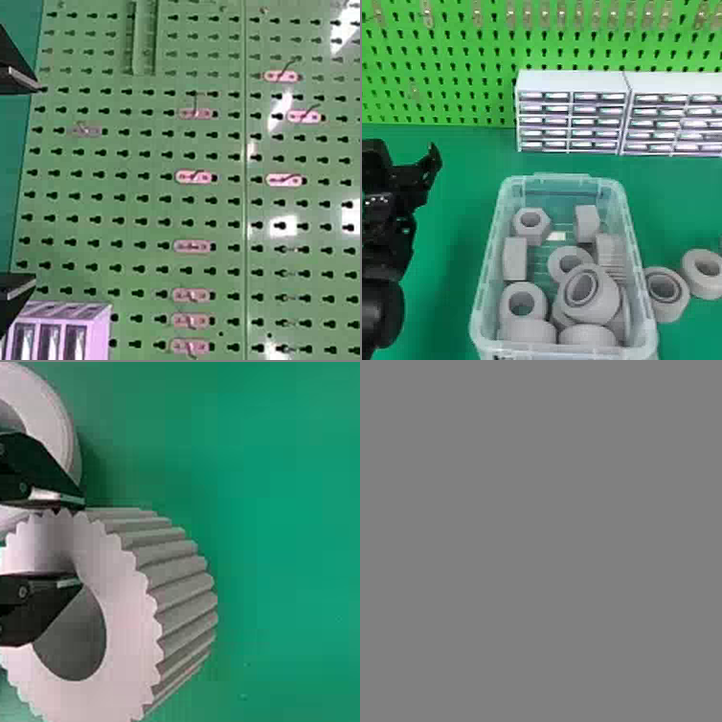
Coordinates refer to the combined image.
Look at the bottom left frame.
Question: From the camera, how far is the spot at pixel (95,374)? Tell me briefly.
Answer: The spot at pixel (95,374) lies at roughly 26.1 cm from the camera.

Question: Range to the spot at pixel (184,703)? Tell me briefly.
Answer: From the lens, the spot at pixel (184,703) is about 25.5 cm away.

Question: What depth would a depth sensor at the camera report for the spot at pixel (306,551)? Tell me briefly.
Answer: The z-distance from the camera to the spot at pixel (306,551) is 28.1 cm.

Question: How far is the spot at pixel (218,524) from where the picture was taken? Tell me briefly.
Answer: The estimated depth of the spot at pixel (218,524) from the camera is 26.9 cm.

